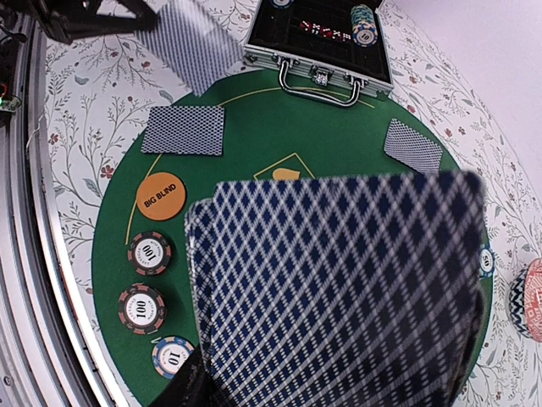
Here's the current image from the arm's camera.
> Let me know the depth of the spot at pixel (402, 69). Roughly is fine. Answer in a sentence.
The distance from the camera to the spot at pixel (402, 69) is 16 inches.
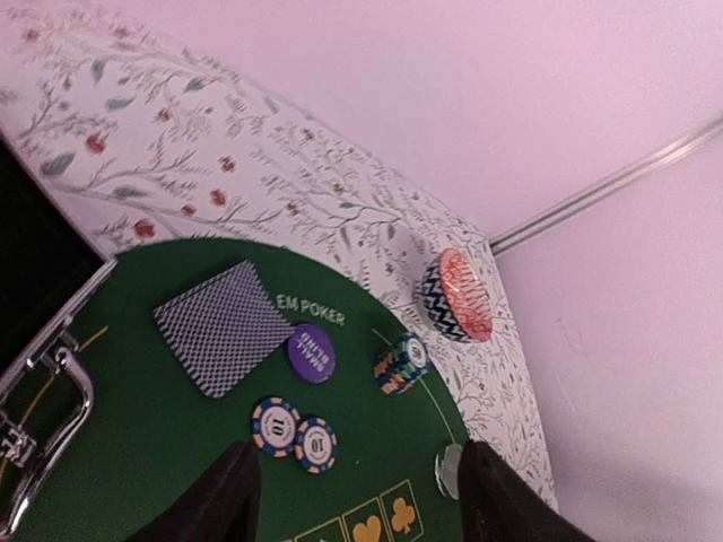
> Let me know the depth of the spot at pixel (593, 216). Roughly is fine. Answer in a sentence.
The distance from the camera to the spot at pixel (593, 216) is 27 inches.
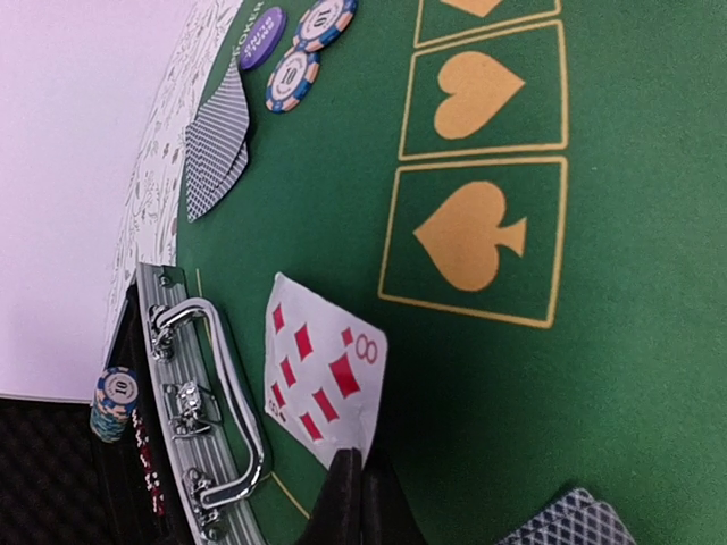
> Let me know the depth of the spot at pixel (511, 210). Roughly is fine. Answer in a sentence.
The distance from the camera to the spot at pixel (511, 210) is 4 inches.
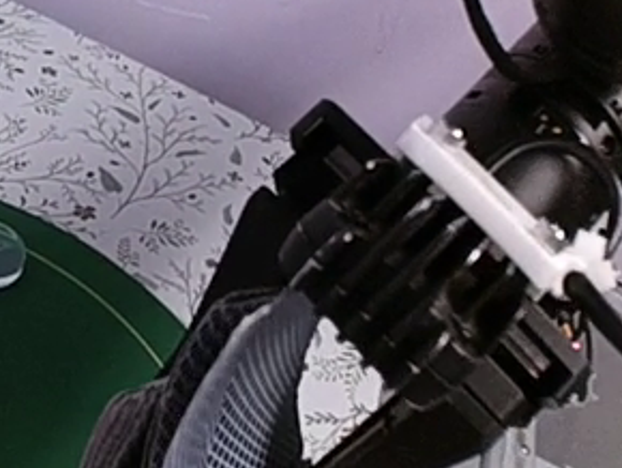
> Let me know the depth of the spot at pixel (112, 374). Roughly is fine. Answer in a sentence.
The distance from the camera to the spot at pixel (112, 374) is 17 inches.
